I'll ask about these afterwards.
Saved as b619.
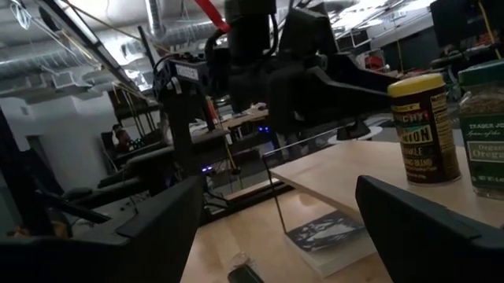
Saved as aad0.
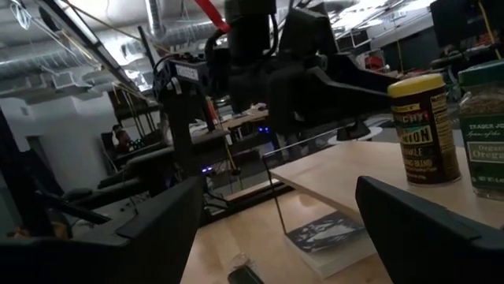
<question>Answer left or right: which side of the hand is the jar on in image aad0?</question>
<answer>right</answer>
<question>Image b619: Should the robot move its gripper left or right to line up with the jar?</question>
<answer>right</answer>
